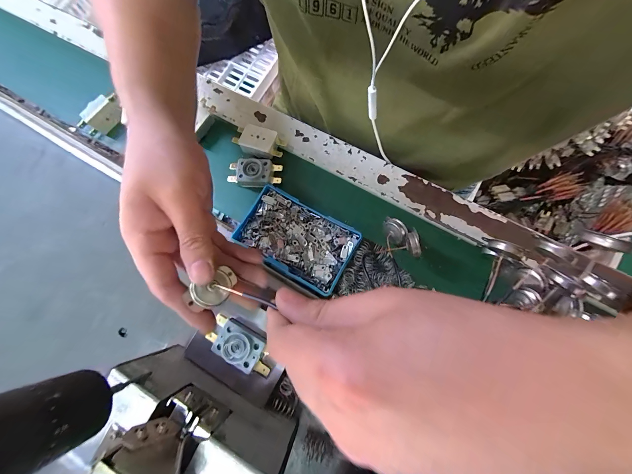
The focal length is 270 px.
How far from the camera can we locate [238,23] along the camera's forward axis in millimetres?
539

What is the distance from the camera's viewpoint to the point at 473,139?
0.896ft

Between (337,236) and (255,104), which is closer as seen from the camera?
(337,236)

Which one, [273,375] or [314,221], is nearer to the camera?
[273,375]

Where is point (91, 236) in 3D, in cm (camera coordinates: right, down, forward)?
(-23.5, -0.1, 28.4)

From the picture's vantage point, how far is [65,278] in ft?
0.92

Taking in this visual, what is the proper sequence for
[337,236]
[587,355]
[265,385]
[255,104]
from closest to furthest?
[587,355] < [265,385] < [337,236] < [255,104]

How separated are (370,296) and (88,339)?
286 millimetres

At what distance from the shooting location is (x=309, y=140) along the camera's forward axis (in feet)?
1.04

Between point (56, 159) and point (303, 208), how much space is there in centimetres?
28.7

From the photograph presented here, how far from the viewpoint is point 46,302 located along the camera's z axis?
276mm

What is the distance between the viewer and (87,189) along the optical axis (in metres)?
0.29

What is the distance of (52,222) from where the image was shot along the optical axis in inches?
11.57

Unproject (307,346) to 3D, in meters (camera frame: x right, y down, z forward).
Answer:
(-0.003, 0.045, 0.111)

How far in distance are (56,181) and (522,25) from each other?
443 millimetres

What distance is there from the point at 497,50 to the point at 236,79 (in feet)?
1.84

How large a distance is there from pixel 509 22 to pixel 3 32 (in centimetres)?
67.4

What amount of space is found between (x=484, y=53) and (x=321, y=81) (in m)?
0.15

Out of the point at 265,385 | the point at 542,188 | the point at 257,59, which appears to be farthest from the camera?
the point at 542,188

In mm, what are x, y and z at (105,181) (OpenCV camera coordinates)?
(-232, -61, 298)

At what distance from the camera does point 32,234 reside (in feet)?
0.96

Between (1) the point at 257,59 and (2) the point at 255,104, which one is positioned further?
(1) the point at 257,59

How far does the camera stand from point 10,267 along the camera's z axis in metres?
0.29
